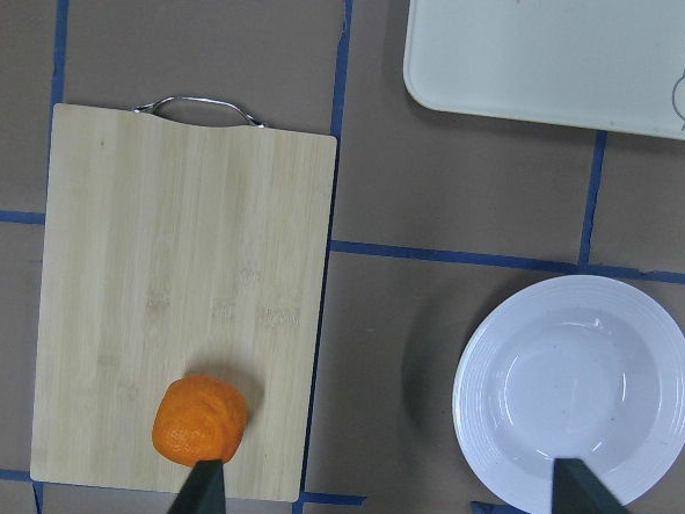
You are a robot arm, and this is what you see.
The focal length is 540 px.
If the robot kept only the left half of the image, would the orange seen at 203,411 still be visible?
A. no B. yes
B

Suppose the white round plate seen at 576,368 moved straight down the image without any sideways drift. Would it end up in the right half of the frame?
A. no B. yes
B

